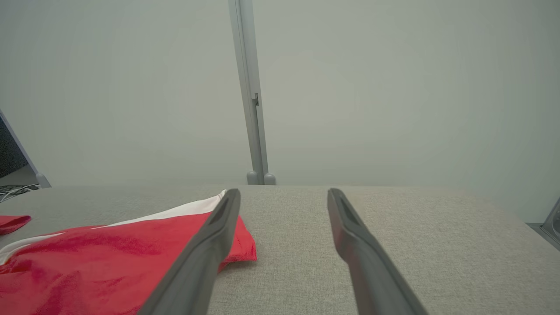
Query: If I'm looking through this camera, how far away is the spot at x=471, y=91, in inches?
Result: 21.2 in
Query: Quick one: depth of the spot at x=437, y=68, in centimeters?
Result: 52.8 cm
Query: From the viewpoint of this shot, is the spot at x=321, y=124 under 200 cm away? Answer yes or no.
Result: Yes
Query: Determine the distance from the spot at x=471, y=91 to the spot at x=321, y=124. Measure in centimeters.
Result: 39.3 cm
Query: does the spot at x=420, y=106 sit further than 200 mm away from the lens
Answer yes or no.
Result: Yes
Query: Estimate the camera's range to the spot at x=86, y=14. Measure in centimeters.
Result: 58.8 cm
